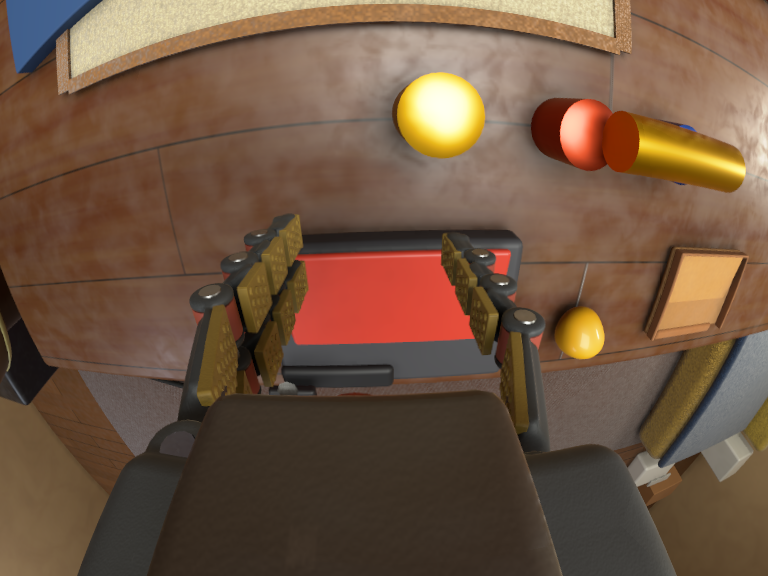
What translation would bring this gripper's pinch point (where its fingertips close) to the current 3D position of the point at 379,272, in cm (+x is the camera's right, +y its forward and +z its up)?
(0.2, 12.0, 0.2)

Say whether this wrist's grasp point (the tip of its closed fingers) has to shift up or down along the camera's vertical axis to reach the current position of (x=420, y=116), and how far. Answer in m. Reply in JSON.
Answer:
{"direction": "up", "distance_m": 0.100}

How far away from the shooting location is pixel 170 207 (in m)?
0.305

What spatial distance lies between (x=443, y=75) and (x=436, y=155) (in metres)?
0.056

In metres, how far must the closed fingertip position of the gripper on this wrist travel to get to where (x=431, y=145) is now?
0.106

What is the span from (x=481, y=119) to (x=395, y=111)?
0.061 metres

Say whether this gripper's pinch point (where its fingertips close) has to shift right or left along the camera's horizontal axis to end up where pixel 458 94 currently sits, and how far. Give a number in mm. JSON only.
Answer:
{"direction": "right", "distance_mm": 54}

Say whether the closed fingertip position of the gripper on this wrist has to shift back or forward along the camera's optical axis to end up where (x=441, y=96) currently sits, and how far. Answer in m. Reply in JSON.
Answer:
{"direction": "forward", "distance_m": 0.034}

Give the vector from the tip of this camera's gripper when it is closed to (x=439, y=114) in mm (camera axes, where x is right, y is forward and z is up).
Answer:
(42, 40, 102)

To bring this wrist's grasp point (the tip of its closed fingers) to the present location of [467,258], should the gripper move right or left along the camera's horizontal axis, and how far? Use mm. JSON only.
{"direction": "right", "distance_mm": 42}

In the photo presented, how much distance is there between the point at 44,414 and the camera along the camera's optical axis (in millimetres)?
1722

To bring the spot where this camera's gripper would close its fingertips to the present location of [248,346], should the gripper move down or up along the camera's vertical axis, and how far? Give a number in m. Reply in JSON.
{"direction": "down", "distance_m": 0.033}

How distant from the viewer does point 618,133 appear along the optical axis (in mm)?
205

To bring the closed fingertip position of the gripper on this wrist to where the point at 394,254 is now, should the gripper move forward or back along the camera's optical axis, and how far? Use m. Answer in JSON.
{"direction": "forward", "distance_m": 0.111}

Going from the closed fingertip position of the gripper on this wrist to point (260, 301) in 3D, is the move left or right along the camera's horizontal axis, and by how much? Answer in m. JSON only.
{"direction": "left", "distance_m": 0.037}

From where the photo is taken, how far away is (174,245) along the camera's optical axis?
0.325m

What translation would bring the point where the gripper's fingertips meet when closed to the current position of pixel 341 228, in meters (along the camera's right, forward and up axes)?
(-0.034, 0.156, 0.045)

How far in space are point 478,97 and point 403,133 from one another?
57mm

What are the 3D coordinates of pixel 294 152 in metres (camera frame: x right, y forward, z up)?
(-0.079, 0.288, 0.119)

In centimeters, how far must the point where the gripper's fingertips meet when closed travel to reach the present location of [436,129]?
11.1
